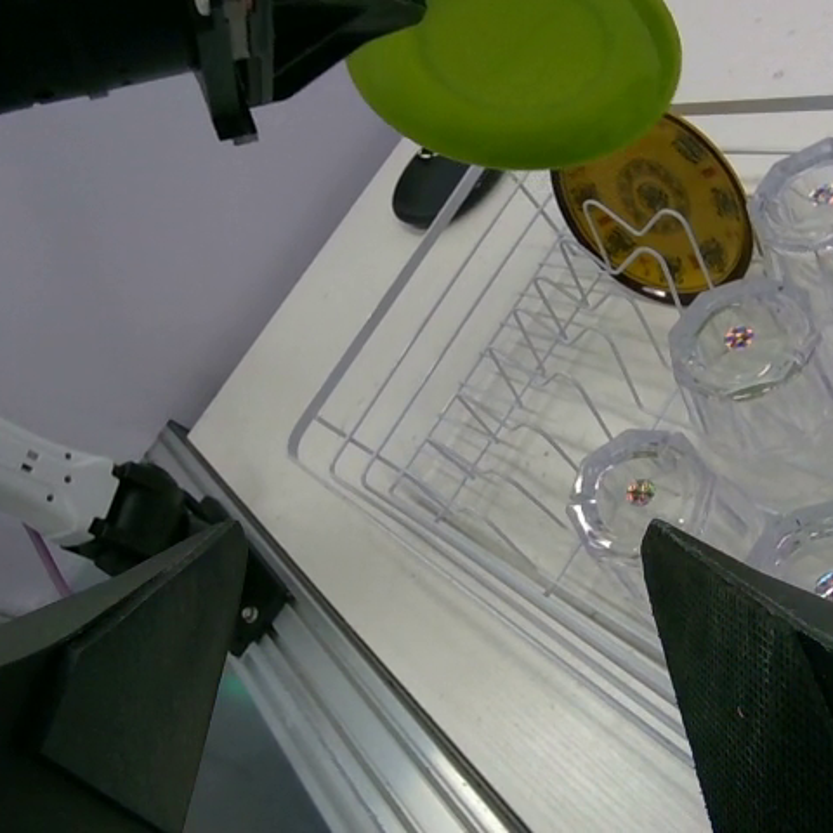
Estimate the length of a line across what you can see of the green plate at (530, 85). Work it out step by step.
Physical span ≈ 14.6 cm
Edge pixels: (356, 85), (675, 85)
Span in the image = 675 − 356 = 319 px
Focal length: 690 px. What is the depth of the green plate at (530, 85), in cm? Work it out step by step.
Distance from the camera = focal length × physical span / span in the image = 690 × 14.6 / 319 = 31.6 cm
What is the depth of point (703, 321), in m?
0.317
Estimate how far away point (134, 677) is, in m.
0.094
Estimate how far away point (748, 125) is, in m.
0.514
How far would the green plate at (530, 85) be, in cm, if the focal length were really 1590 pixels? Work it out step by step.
Distance from the camera = focal length × physical span / span in the image = 1590 × 14.6 / 319 = 72.8 cm
